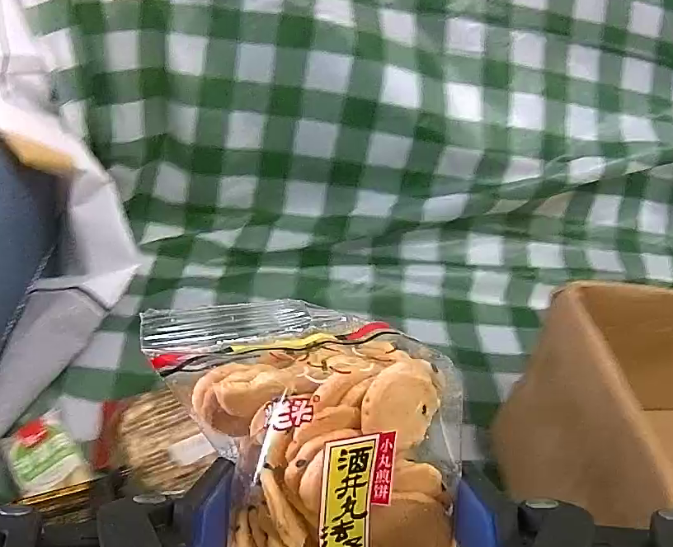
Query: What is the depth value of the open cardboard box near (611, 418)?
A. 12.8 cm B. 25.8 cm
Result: B
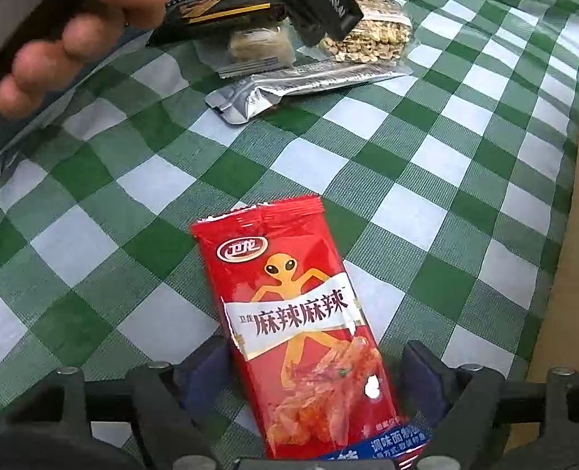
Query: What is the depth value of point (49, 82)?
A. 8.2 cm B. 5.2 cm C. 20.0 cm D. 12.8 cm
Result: D
